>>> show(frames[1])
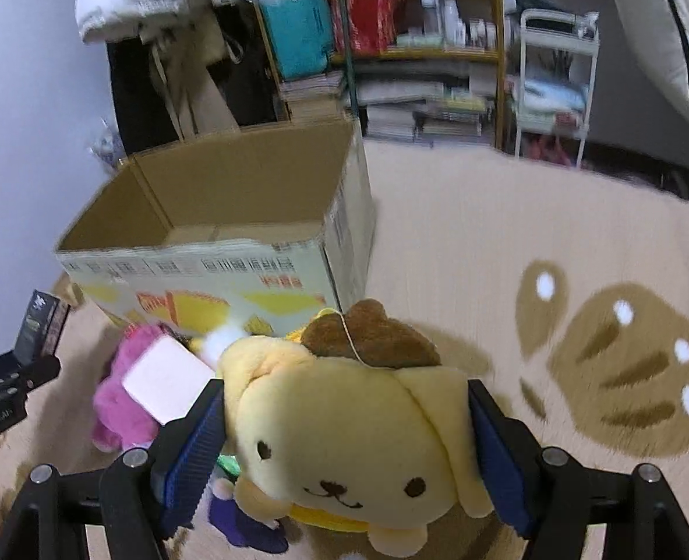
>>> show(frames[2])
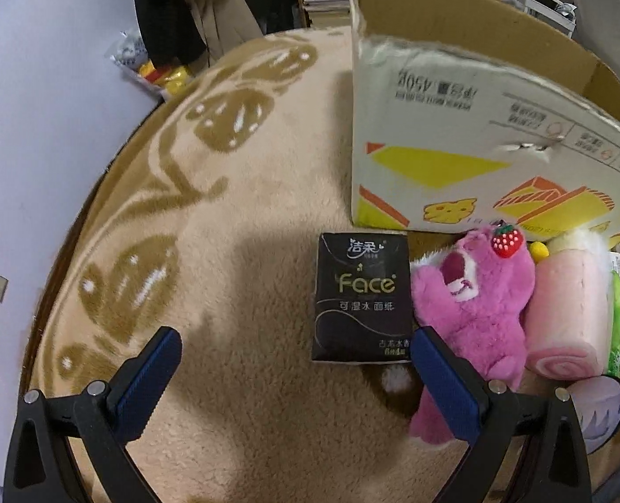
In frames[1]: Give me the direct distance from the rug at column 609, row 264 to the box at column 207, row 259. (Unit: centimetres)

about 33.5 centimeters

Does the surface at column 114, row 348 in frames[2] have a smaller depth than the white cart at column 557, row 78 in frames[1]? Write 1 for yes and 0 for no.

1

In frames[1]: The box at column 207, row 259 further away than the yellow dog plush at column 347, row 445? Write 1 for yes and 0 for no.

1

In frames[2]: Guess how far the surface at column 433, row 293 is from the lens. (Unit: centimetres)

about 12.2 centimeters

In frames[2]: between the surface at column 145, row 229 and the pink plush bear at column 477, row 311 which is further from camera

the surface at column 145, row 229

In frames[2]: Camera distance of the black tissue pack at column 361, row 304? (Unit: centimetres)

about 12.2 centimeters

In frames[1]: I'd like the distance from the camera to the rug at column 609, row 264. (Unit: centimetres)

about 27.0 centimeters

